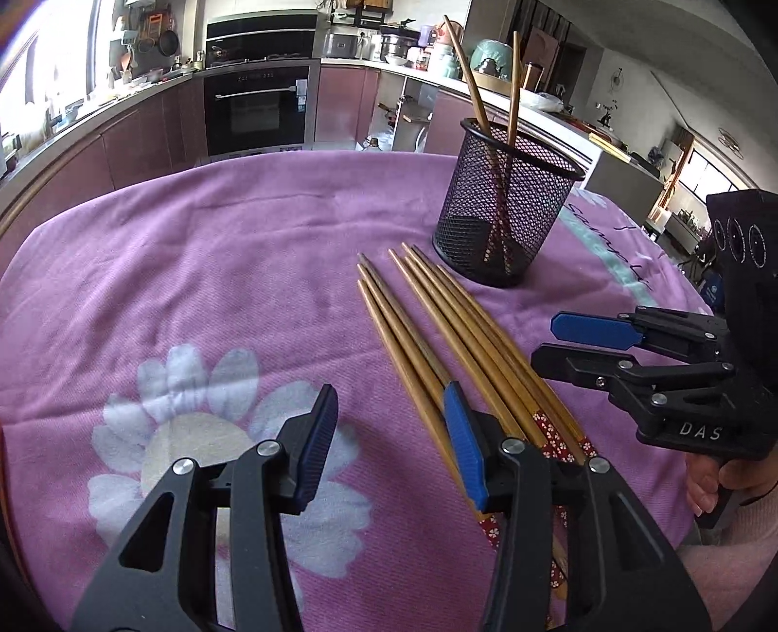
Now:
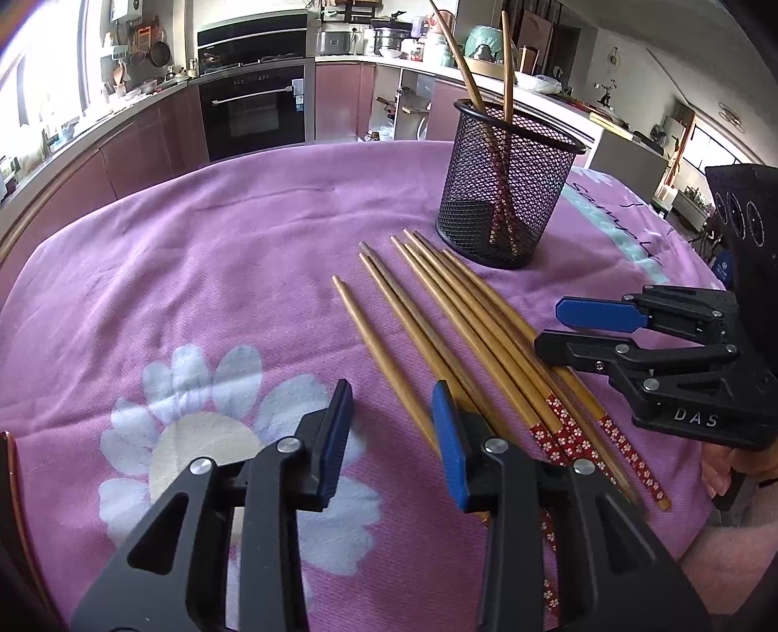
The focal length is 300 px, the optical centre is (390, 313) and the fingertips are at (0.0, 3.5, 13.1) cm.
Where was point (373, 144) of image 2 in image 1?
[375, 153]
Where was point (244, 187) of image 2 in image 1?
[247, 188]
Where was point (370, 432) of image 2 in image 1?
[363, 441]
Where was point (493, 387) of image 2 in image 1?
[481, 402]
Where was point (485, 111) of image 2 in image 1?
[490, 132]
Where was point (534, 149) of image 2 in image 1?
[535, 173]
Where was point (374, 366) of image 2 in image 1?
[369, 376]
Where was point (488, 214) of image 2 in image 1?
[485, 233]
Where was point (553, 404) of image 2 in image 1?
[540, 419]
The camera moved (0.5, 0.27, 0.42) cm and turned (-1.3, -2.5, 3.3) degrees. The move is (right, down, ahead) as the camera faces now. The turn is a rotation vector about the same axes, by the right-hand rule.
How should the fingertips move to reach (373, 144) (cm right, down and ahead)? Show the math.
Same point in image 1: (375, 153)
Lens distortion: too large to triangulate
Depth by eye ≈ 28.2 cm
Right of the camera ≈ -1.9 cm
Down from the camera ≈ -18.0 cm
Offset = (right, down, depth) − fingertips = (-1.9, -18.0, 28.2) − (0.0, 3.5, 13.1) = (-1.9, -21.5, 15.1) cm
Between the fingers? no
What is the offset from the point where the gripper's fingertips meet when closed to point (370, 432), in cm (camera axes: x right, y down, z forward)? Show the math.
Same point in image 1: (363, 441)
Lens distortion: small
Corrected for the turn = (363, 441) rotated by (1.3, 2.5, -3.3) degrees = (383, 434)
Shift in x = 383 − 370 = 13 px
Pixels from centre = 383 − 390 = -7 px
Depth = (focal length × move right − pixels from centre × move ahead) ÷ shift = (300 × 0.5 − (-7) × 0.42) ÷ 13 = (150 − (-2.94)) ÷ 13 = 152.94 ÷ 13 = 11.8 cm
Right of the camera ≈ -0.8 cm
Down from the camera ≈ 5.0 cm
Offset = (right, down, depth) − fingertips = (-0.8, 5.0, 11.8) − (0.0, 3.5, 13.1) = (-0.8, 1.5, -1.3) cm
Between the fingers? maybe
